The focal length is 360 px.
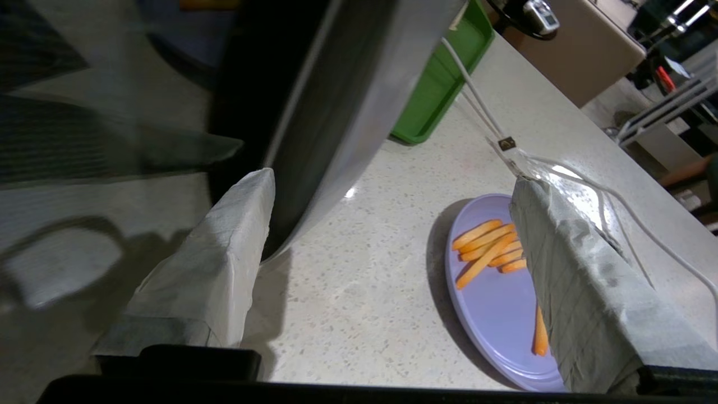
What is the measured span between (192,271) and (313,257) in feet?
0.664

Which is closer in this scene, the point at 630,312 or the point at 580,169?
the point at 630,312

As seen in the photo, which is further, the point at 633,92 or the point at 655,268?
the point at 633,92

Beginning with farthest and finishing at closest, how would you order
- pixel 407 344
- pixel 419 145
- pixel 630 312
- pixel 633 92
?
pixel 633 92 > pixel 419 145 > pixel 407 344 > pixel 630 312

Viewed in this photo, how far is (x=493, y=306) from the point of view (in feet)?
1.072

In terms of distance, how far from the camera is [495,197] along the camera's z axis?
361mm

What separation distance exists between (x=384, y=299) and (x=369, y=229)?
0.197ft

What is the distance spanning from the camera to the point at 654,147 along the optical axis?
2.190m

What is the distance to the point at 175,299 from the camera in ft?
0.239

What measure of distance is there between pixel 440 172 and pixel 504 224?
8.5 cm

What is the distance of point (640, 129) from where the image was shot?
187.5 cm

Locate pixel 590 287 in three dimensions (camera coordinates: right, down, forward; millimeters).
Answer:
(53, 20, 82)

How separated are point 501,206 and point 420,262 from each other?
0.390 ft

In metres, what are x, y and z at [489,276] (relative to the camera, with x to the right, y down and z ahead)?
(0.122, 0.070, 0.340)

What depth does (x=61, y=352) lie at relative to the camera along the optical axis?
18.2 cm

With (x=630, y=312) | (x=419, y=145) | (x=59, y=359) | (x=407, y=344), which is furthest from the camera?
(x=419, y=145)

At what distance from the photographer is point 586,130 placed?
0.577 meters

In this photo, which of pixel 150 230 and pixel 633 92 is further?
pixel 633 92

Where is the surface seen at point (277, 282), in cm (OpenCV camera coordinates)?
(-6.0, 5.8, 26.1)

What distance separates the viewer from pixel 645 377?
65 mm

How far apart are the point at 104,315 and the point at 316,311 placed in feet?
0.419

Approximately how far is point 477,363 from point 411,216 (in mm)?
135

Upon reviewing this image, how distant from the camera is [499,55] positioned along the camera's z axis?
21.95 inches
